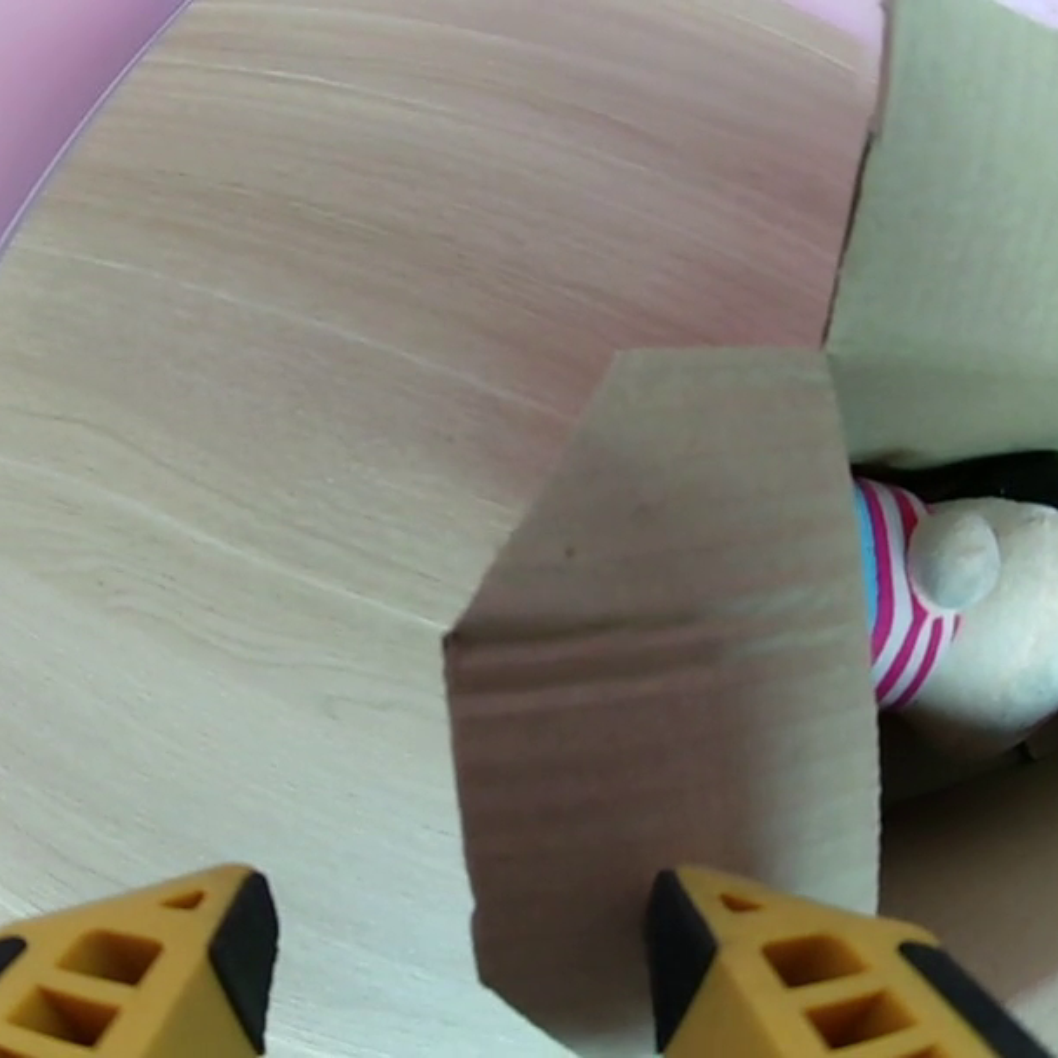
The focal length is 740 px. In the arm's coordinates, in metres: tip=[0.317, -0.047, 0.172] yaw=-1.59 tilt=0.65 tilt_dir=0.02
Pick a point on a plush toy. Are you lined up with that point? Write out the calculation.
Plush toy: at (1001, 555)
Where the gripper would land if lowered straight down: (470, 885)
Gap right in the image: about 0.154 m
Gap up in the image: about 0.056 m
Image right, in the arm's axes = (cos(yaw), sin(yaw)) = (cos(-1.59), sin(-1.59)) = (-0.019, -1.000)
Image up, in the arm's axes = (-sin(yaw), cos(yaw)) = (1.000, -0.019)
Move = gap right * image right + gap up * image up = 0.154 * (-0.019, -1.000) + 0.056 * (1.000, -0.019) = (0.053, -0.155) m
New position = tip + move = (0.317, -0.047) + (0.053, -0.155) = (0.370, -0.202) m
Distance to move = sqrt(0.053^2 + (-0.155)^2) = 0.164 m
Lined up (within 0.02 m)? 0.164 >= 0.02, so no
